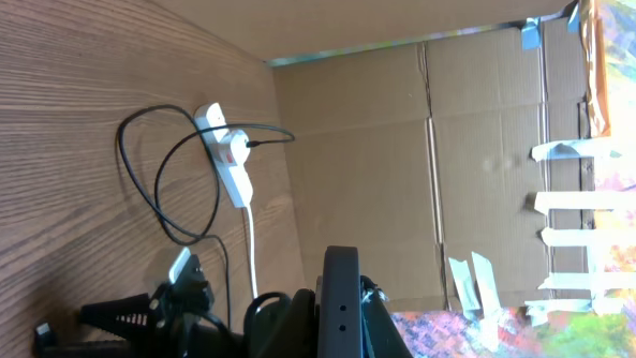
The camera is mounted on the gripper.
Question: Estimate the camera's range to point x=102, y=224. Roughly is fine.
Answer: 14 inches.

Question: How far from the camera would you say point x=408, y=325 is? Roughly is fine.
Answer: 45 inches.

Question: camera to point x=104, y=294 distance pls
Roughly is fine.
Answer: 14 inches.

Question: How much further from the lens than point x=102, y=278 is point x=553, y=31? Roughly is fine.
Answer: 22 inches.

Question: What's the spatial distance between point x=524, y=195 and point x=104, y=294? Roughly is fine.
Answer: 41 inches.

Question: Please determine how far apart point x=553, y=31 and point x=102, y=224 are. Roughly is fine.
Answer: 43 inches.

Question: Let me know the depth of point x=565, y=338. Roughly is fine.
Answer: 42 inches.

